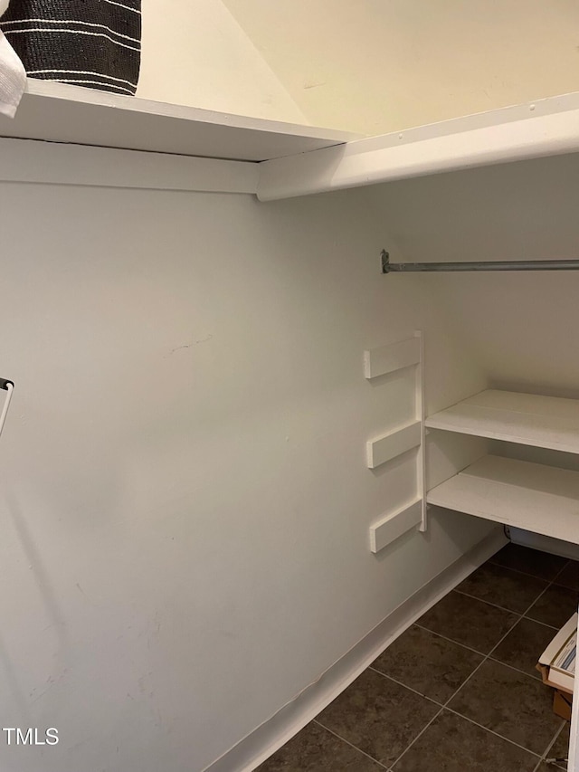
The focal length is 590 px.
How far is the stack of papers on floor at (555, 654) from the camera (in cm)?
180.6
